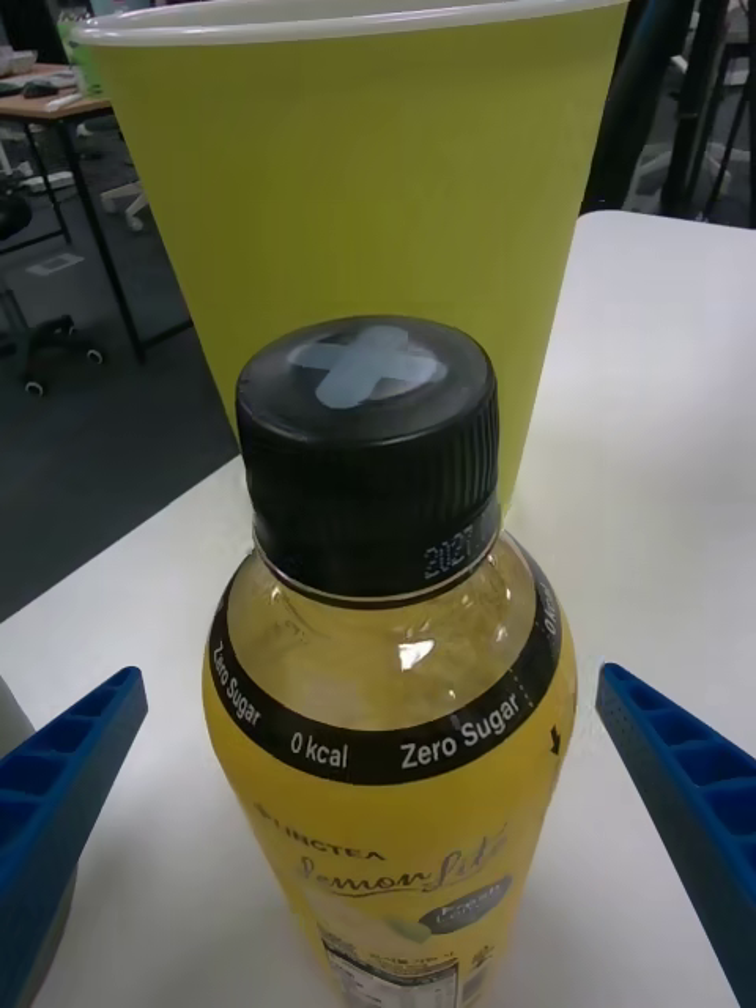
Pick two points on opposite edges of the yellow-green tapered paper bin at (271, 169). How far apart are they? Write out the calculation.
Actual size ≈ 17.0 cm
Edge pixels: (132, 151), (567, 253)
Apparent size = √((567 − 132)² + (253 − 151)²) = 447 px
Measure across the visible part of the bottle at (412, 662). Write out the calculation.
Actual size ≈ 5.6 cm
Edge pixels: (205, 662), (574, 662)
Apparent size = 574 − 205 = 369 px
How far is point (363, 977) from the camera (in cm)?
14.0
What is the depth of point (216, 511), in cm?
36.6
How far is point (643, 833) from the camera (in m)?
0.22
